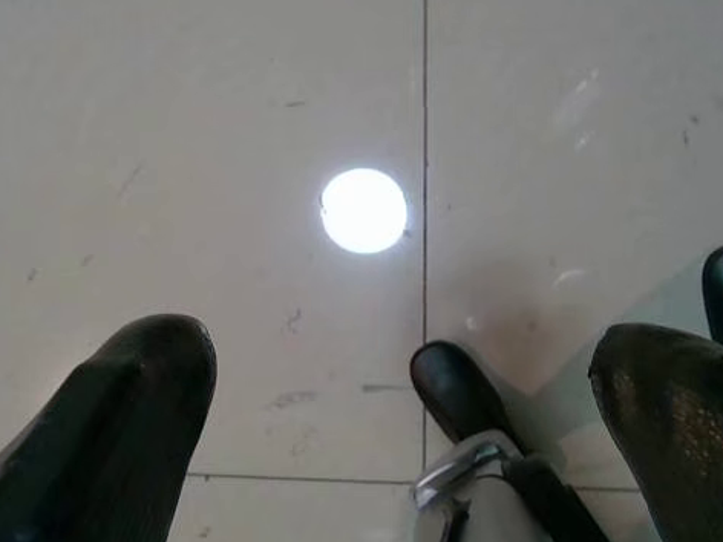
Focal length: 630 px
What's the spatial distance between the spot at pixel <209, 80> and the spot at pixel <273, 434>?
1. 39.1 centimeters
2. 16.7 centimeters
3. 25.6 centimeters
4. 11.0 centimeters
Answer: 1
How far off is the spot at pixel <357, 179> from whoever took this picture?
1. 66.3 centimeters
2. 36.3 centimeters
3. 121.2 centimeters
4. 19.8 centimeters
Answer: 1
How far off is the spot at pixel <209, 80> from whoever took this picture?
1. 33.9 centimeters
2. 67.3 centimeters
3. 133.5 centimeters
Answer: 2
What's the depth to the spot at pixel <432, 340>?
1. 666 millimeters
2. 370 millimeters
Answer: 1
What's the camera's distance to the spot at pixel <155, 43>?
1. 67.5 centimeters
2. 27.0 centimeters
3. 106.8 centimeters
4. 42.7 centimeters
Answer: 1
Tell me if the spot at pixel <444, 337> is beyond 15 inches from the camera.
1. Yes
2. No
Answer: 1
